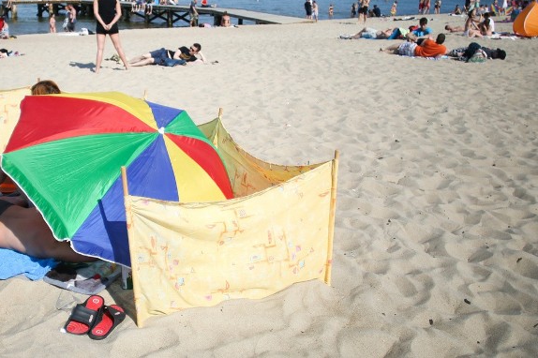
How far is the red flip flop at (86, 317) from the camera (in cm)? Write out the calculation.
Edges: (96, 295), (75, 334)
Real span ≈ 25.8 cm
Apparent span = √((96 − 75)² + (334 − 295)²) = 44 px
Focal length ≈ 460 px
Depth = focal length × real span ÷ apparent span = 460 × 25.8 ÷ 44 = 269.7 cm
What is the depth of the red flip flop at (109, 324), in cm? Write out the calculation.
Edges: (116, 304), (97, 340)
Real span ≈ 23.3 cm
Apparent span = √((116 − 97)² + (340 − 304)²) = 41 px
Depth = focal length × real span ÷ apparent span = 460 × 23.3 ÷ 41 = 261.4 cm
